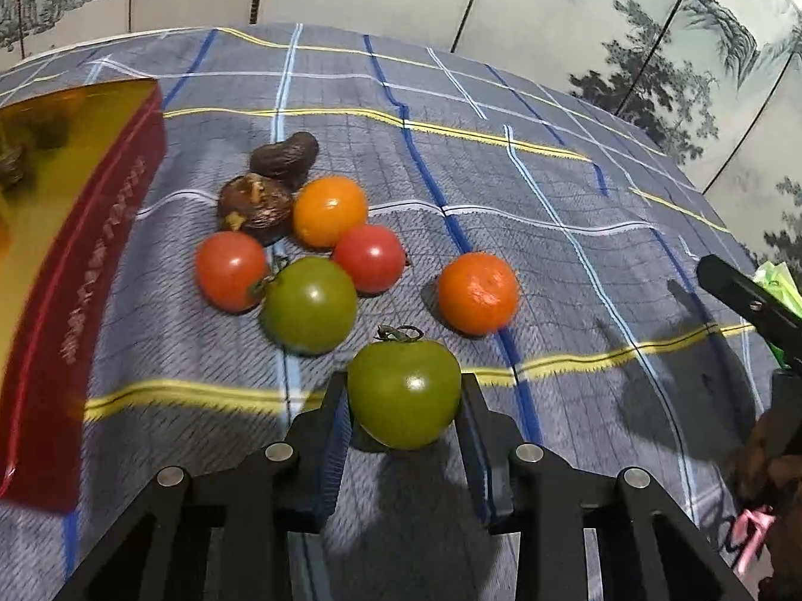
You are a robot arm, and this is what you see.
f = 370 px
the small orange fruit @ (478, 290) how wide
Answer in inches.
About 1.5 inches.

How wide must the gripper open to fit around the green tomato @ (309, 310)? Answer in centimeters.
About 3.4 centimeters across.

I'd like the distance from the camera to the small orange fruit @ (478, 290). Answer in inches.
Its depth is about 6.1 inches.

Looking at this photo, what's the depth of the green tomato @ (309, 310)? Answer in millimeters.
Depth: 123 millimeters.

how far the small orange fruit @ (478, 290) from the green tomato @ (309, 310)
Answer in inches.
They're about 2.8 inches apart.

